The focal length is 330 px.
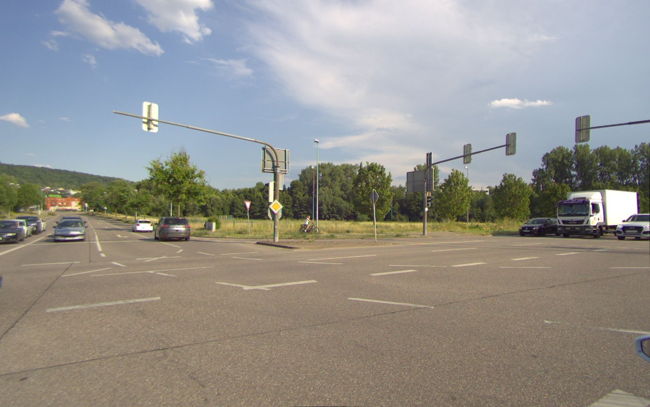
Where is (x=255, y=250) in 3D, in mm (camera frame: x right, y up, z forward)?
(-2926, -1708, 13470)

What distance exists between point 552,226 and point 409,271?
885 inches

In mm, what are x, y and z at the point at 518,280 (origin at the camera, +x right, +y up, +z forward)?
(3964, -1482, 6908)

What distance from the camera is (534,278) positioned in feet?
22.9

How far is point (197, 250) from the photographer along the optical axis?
13.6m

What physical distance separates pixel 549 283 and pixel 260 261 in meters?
7.23

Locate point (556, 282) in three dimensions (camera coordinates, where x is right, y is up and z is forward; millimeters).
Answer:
(4519, -1452, 6578)

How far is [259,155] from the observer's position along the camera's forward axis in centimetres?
1902

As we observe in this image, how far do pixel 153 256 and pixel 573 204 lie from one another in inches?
1124

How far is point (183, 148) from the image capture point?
38.3 meters

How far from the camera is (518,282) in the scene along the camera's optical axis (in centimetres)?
654

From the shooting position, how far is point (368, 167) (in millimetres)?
43017

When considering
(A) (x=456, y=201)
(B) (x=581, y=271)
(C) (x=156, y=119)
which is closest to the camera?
(B) (x=581, y=271)

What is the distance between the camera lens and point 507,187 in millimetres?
57019

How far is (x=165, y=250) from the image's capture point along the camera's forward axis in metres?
13.5

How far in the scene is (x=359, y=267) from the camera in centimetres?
871

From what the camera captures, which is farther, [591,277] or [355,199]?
[355,199]

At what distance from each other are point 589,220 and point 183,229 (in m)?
28.0

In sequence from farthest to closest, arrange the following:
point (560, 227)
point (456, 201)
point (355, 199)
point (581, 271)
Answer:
1. point (456, 201)
2. point (355, 199)
3. point (560, 227)
4. point (581, 271)

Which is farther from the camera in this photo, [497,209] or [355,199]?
[497,209]

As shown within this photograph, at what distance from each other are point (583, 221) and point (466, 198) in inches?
1056

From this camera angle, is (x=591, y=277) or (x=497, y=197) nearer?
(x=591, y=277)

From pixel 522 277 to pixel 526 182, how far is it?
60498 mm
